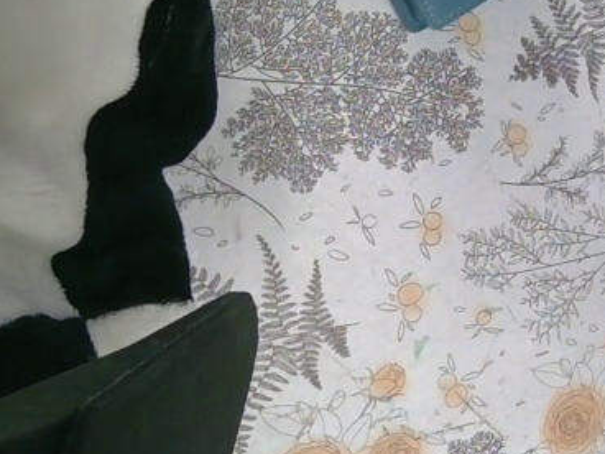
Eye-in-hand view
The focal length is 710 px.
| the spot at column 206, row 28 vs the spot at column 443, row 265 farther | the spot at column 443, row 265 |
| the spot at column 20, row 365 to the spot at column 398, row 96 straight line | 196 millimeters |
| farther from lens, the spot at column 475, row 441 or the spot at column 188, row 22 | the spot at column 475, row 441 |
